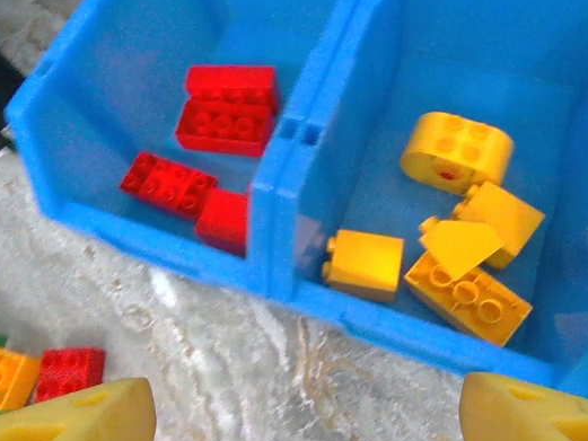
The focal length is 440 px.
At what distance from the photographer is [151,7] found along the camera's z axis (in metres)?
0.291

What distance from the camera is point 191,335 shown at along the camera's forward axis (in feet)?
0.931

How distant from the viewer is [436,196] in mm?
293

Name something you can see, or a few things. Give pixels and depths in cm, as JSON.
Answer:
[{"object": "blue bin", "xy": [279, 174], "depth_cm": 19.2}]

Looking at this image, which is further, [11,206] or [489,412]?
[11,206]

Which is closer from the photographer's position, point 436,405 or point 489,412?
point 489,412

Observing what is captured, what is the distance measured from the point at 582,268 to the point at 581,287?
10mm

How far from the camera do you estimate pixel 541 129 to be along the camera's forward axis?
0.301 meters

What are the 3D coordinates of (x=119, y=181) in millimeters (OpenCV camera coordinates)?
(-121, -27, 307)

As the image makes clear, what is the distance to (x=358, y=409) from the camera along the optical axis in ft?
0.830

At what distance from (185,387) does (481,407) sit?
0.741 ft

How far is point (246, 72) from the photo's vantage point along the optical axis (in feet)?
1.041

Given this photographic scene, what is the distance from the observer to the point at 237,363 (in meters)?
0.273

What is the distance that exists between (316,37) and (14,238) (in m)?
0.281

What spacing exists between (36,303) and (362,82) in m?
0.263

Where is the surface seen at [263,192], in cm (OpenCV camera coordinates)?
(-1.3, -1.2, 19.1)

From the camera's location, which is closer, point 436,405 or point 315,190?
point 315,190

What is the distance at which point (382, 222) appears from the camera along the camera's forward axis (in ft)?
0.952
